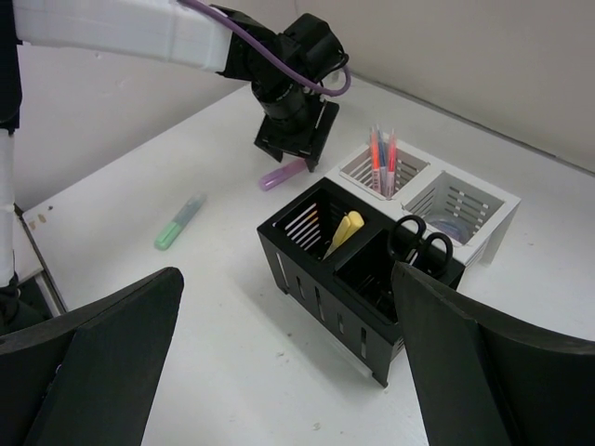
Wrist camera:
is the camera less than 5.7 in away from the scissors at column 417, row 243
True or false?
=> False.
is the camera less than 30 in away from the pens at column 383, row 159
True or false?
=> True.
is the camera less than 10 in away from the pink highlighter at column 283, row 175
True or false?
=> False.
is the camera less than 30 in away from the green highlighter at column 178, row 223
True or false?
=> True.
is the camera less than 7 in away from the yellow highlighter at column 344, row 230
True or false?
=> False.
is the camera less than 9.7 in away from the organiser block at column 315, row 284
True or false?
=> False.
